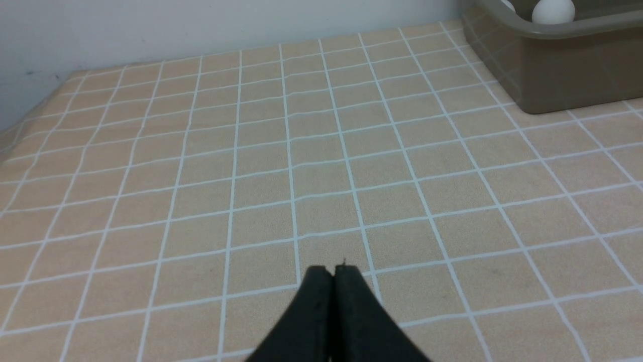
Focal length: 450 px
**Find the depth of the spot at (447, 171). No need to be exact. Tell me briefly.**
Depth: 14 in.

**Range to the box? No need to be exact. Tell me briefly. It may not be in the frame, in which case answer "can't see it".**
Roughly 14 in.

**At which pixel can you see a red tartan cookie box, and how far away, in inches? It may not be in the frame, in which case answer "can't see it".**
can't see it

